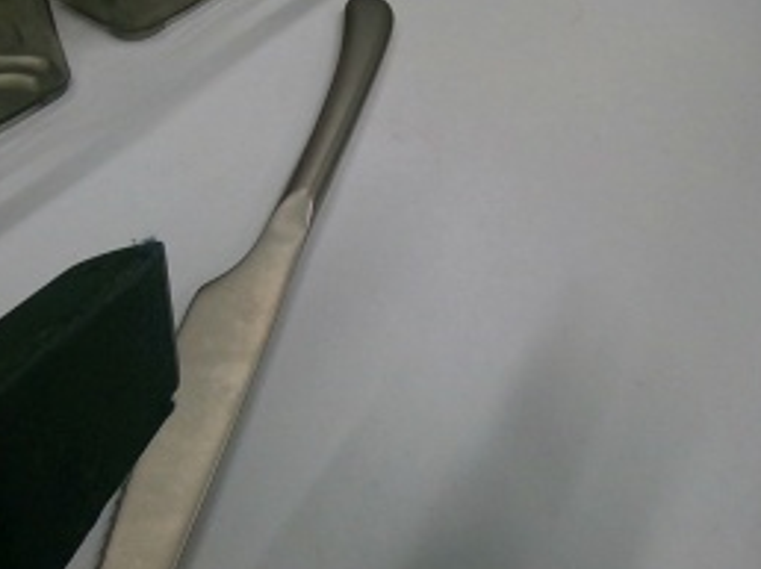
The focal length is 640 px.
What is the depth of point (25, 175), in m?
0.175
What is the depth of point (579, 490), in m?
0.143
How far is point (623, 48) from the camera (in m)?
0.257
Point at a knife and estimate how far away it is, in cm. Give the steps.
Position in the image: (228, 319)
Opposite edges: (216, 277), (279, 303)
Span in pixels = sqrt((279 - 216)**2 + (303 - 277)**2) = 68 px
Physical span ~ 1.7 cm
Distance = focal length * physical span / span in pixels = 640 * 1.7 / 68 = 16.0 cm
